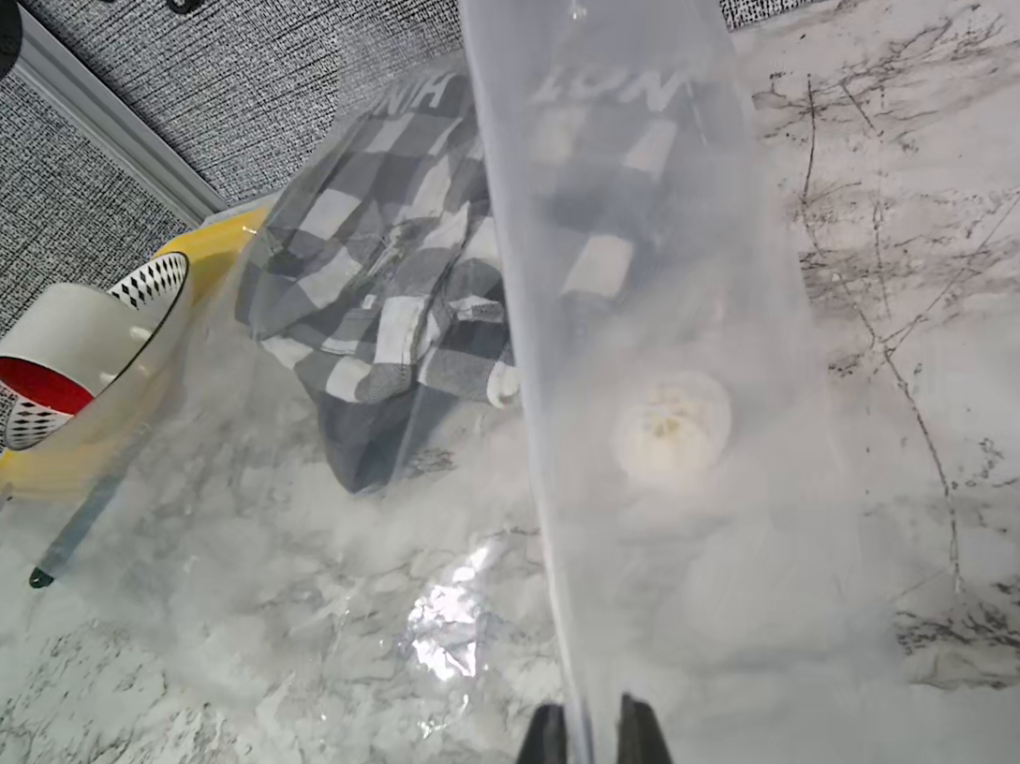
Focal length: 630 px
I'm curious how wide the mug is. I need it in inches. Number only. 4.4
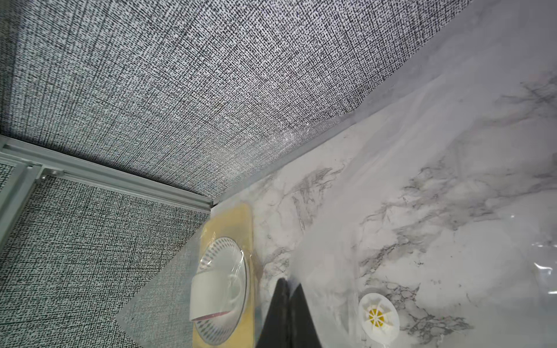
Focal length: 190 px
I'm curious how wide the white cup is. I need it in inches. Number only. 3.8
